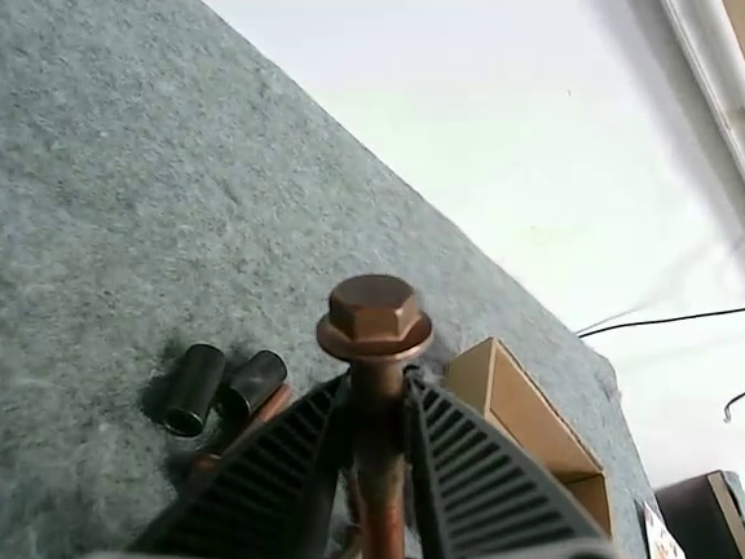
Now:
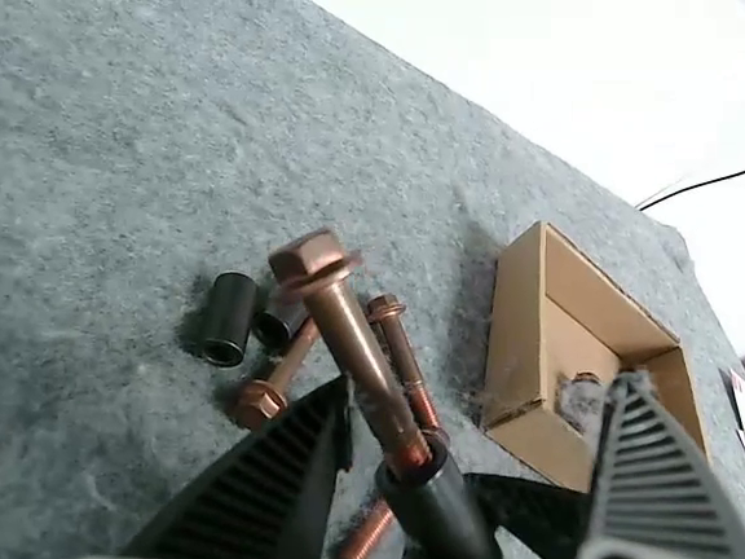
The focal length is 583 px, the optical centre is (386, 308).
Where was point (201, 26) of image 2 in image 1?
[214, 108]
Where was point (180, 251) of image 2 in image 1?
[159, 315]
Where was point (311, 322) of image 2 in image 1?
[270, 403]
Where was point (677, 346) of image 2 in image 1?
[599, 472]
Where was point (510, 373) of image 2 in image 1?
hidden
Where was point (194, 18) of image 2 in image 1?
[209, 100]
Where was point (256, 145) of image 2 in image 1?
[246, 225]
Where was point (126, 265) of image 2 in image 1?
[105, 322]
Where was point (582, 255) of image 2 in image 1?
[525, 374]
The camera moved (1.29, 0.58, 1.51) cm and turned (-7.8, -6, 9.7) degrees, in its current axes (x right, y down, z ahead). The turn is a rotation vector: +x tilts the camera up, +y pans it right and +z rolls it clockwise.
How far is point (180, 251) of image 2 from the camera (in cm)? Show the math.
In image 1: (159, 315)
Lens distortion: small
With the camera's turn undone = (159, 315) rotated by (7.8, 6, -9.7) degrees = (224, 269)
Disparity in x = 224 − 180 = 44 px
Pixels from centre = 224 − 386 = -162 px
Depth = (focal length × move right − pixels from centre × move ahead) ÷ disparity = (583 × 1.29 − (-162) × 1.51) ÷ 44 = (752.07 − (-244.62)) ÷ 44 = 996.69 ÷ 44 = 22.7 cm
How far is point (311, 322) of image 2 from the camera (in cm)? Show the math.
In image 1: (270, 403)
Lens distortion: small
With the camera's turn undone = (270, 403) rotated by (7.8, 6, -9.7) degrees = (344, 335)
Disparity in x = 344 − 311 = 33 px
Pixels from centre = 344 − 386 = -42 px
Depth = (focal length × move right − pixels from centre × move ahead) ÷ disparity = (583 × 1.29 − (-42) × 1.51) ÷ 33 = (752.07 − (-63.42)) ÷ 33 = 815.49 ÷ 33 = 24.7 cm
